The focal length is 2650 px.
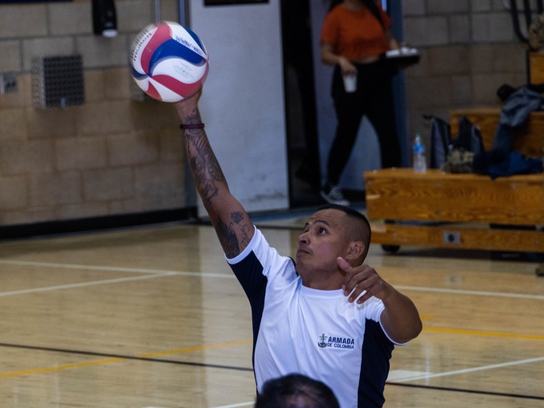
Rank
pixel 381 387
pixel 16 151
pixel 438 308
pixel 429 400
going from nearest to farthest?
1. pixel 381 387
2. pixel 429 400
3. pixel 438 308
4. pixel 16 151

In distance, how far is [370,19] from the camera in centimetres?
2319

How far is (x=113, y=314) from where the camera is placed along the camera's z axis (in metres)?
15.2

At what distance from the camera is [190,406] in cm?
1066

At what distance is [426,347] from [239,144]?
1102 cm

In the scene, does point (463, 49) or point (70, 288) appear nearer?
point (70, 288)

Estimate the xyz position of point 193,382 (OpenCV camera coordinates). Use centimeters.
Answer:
(-34, 78, 1155)

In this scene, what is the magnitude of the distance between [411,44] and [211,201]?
18765 millimetres

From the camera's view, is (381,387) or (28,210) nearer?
(381,387)

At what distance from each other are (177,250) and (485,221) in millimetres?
3144

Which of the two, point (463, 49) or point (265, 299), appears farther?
point (463, 49)

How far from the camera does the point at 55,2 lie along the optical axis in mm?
21944

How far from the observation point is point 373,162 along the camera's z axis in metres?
25.9

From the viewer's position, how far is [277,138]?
2411 centimetres

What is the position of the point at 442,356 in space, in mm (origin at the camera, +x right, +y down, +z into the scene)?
(790, 706, 12309)

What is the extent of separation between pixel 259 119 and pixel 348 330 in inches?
680

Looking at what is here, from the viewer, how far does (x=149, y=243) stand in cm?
2125

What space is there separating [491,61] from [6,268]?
8.40 meters

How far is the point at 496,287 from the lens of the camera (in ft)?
52.8

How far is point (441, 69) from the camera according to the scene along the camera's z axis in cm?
2610

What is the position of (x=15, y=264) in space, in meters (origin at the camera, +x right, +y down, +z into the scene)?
(-1.88, 0.44, 19.41)

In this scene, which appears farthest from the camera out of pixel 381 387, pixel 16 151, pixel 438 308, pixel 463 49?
pixel 463 49

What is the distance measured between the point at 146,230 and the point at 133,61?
49.4 ft
